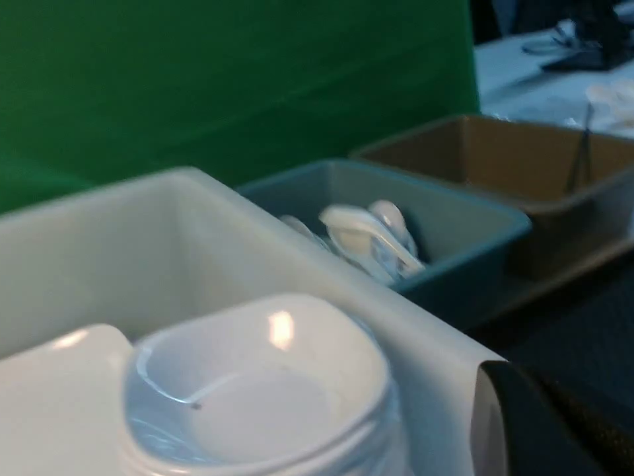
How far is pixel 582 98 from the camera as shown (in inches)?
50.11

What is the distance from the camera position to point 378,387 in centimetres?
27.0

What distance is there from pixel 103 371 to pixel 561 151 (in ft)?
1.959

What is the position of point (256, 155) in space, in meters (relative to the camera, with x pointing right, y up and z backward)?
(-0.074, 0.101, -0.728)

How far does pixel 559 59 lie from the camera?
1.624 metres

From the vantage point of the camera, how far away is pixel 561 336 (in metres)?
0.525

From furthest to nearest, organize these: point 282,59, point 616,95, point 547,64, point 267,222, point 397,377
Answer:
point 547,64 → point 616,95 → point 282,59 → point 267,222 → point 397,377

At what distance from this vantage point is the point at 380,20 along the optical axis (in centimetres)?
78.9

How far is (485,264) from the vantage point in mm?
517

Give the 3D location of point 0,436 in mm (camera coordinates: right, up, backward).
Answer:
(-256, -161, -476)

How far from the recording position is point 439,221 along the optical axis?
63.9 centimetres

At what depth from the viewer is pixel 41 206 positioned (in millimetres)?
561

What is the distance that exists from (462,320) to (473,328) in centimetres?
1.4

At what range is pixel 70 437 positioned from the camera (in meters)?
0.465

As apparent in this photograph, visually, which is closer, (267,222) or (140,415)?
(140,415)

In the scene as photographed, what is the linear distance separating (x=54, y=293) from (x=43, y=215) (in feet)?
0.245

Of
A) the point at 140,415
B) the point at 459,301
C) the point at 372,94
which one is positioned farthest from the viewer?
the point at 372,94

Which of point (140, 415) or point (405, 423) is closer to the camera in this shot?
point (140, 415)

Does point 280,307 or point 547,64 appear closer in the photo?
point 280,307

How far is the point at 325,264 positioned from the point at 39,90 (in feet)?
1.182

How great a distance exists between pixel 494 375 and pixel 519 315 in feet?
1.589

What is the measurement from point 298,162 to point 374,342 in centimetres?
49.3

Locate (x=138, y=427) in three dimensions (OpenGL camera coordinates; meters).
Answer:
(-0.080, -0.085, -0.266)
